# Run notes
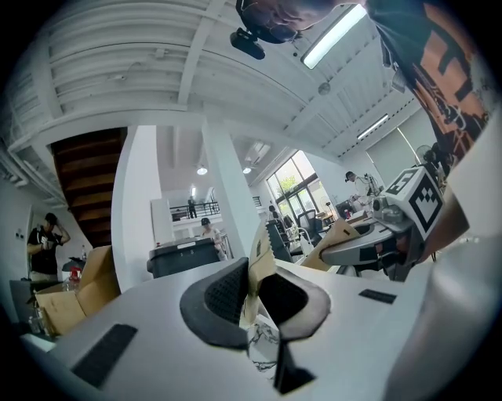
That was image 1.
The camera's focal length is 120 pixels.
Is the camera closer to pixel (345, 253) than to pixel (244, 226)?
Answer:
yes
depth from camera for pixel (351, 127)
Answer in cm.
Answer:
247.2 centimetres
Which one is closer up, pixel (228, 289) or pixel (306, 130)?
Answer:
pixel (228, 289)
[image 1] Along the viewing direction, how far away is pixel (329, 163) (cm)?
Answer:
445.9 centimetres
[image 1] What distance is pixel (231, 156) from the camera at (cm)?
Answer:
102.3 centimetres
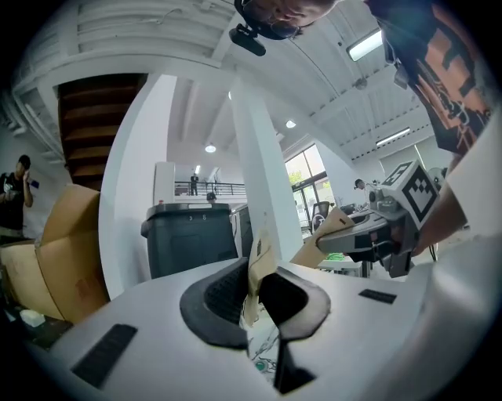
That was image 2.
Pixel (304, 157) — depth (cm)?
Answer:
549.0 centimetres
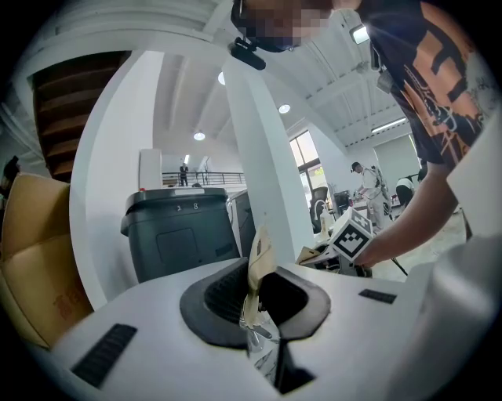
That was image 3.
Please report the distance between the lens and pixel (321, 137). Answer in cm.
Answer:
442.7 centimetres
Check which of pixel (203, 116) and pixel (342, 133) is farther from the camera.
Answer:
pixel (203, 116)
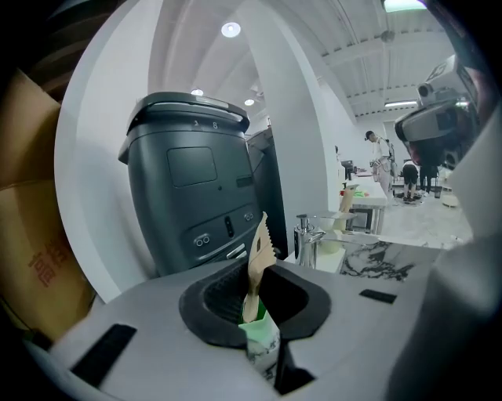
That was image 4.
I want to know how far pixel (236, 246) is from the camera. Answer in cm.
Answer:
48.5 centimetres
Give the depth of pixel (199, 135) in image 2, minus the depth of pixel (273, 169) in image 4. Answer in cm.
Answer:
363.9 centimetres
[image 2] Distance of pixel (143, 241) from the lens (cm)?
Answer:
69.8 centimetres
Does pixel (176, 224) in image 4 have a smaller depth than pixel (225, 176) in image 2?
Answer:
yes
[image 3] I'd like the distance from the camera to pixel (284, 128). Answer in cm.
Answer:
64.2 centimetres
